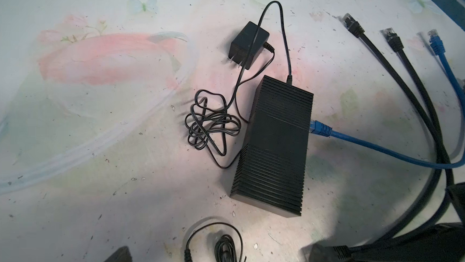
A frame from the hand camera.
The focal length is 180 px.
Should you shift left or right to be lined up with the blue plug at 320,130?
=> right
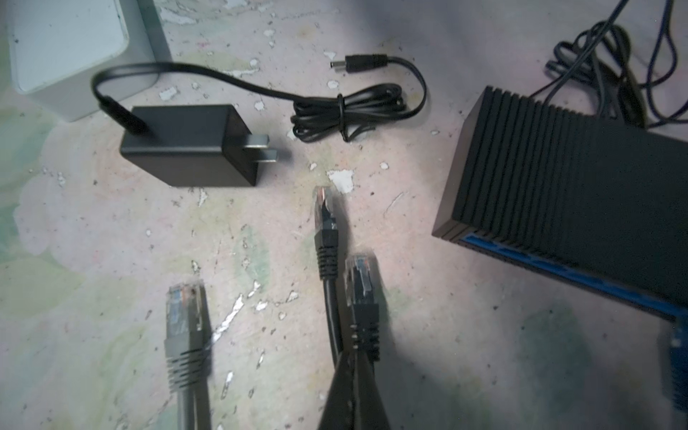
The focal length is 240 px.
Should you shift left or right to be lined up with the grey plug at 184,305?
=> left
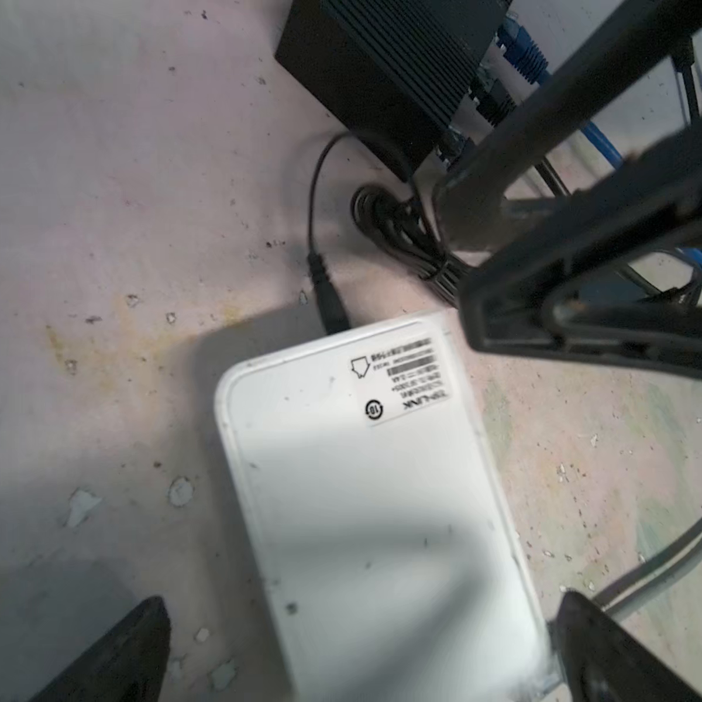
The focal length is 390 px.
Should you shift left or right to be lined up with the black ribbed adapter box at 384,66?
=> right
